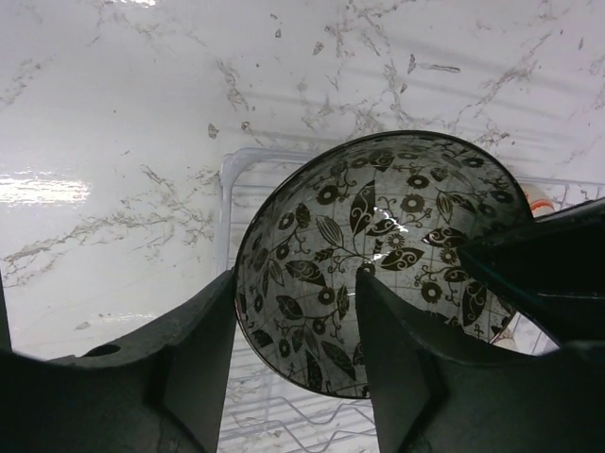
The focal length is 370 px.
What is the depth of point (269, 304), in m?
0.162
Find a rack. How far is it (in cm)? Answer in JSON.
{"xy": [271, 414], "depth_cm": 40.1}
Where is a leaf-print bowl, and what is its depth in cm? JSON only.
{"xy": [385, 205], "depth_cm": 17.6}
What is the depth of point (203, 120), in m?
0.270
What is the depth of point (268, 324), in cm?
15.7
